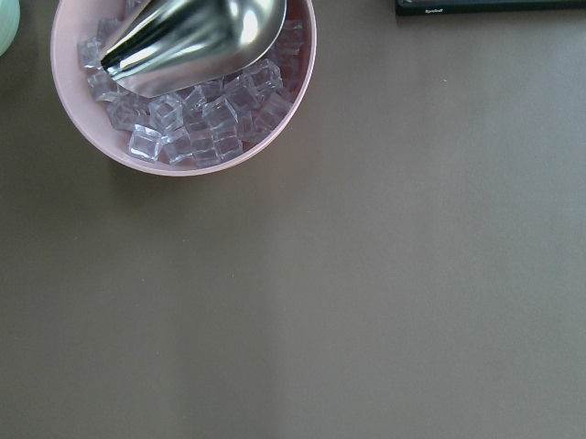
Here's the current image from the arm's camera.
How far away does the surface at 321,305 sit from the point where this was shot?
40.3 centimetres

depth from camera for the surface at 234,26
31.2 centimetres

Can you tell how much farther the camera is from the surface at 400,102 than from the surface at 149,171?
8.9 centimetres

